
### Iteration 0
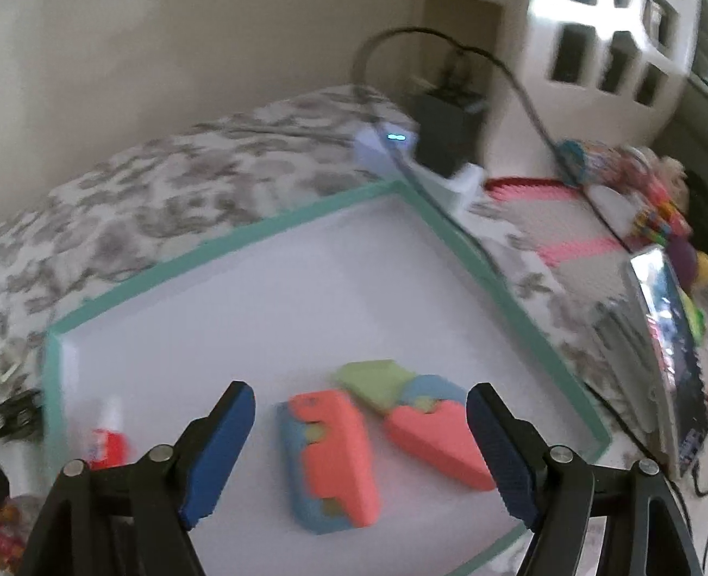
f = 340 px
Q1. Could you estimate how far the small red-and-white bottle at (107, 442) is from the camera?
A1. 5.3 inches

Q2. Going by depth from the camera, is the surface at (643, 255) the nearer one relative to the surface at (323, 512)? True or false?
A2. false


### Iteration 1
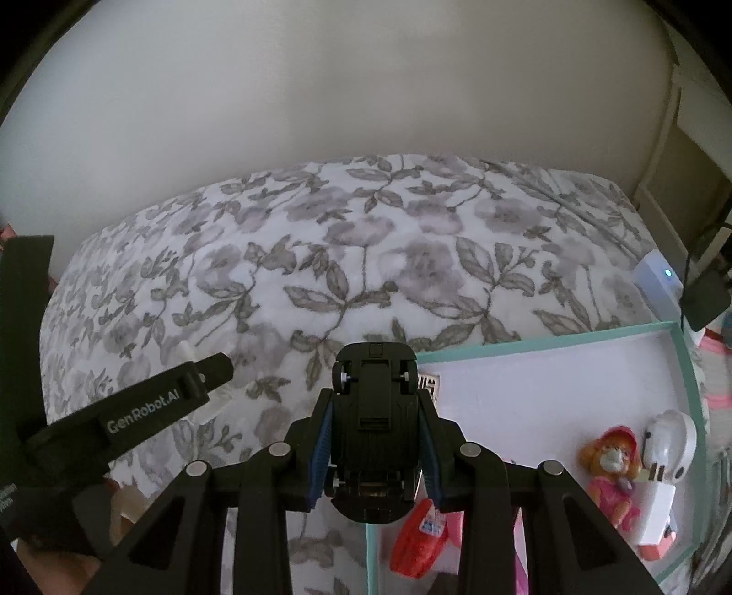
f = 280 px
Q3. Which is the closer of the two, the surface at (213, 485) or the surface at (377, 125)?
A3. the surface at (213, 485)

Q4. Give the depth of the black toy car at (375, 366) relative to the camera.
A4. 4.3 inches

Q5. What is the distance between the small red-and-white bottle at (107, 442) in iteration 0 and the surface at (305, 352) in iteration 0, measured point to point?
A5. 5.2 inches

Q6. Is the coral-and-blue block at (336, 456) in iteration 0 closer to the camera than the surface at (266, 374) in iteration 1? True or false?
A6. true

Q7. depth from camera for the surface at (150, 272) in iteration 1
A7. 11.6 inches

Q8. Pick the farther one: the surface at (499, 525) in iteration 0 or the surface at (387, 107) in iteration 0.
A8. the surface at (387, 107) in iteration 0

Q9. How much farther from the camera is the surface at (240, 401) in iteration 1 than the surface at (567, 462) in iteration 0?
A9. 5.3 inches

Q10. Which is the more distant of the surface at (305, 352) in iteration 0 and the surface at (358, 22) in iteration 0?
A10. the surface at (358, 22) in iteration 0

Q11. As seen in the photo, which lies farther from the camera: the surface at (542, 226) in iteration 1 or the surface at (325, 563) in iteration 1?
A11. the surface at (542, 226) in iteration 1

